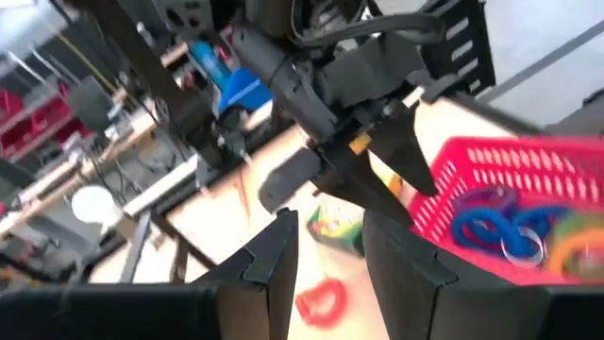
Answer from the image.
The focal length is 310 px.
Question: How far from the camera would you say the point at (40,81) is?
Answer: Roughly 3409 millimeters

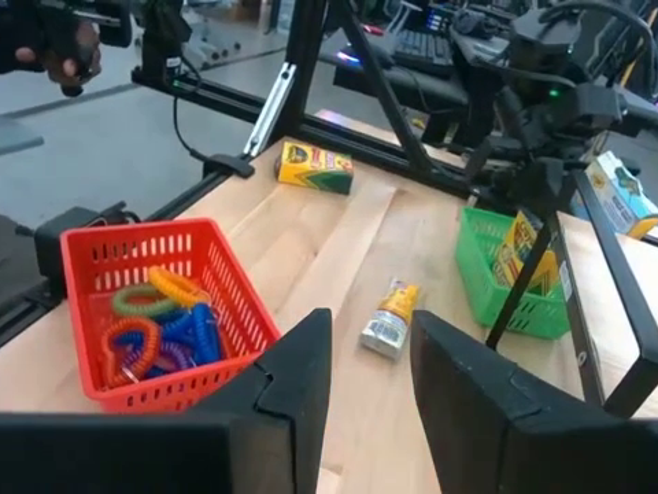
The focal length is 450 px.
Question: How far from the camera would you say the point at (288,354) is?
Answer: Roughly 77 millimeters

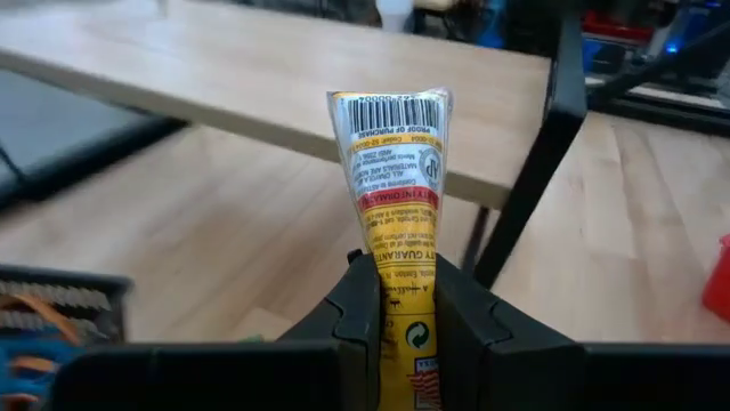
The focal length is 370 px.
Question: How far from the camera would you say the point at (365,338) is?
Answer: Roughly 62 millimeters

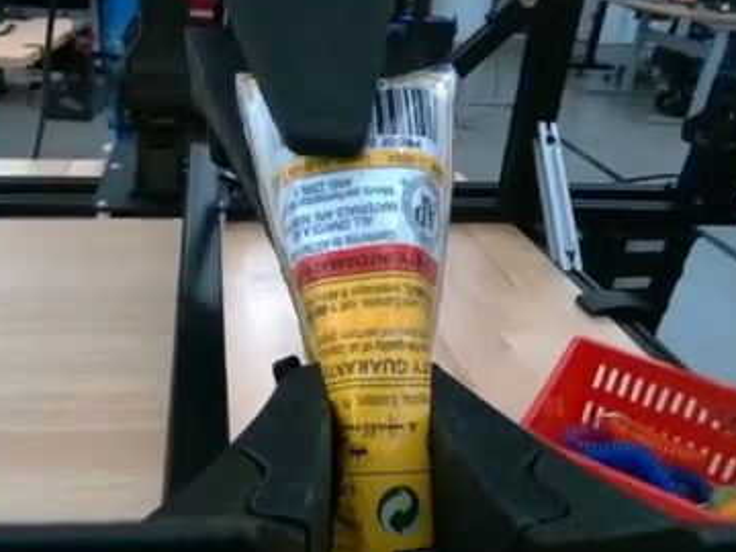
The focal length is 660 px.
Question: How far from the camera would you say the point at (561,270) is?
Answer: Roughly 624 millimeters

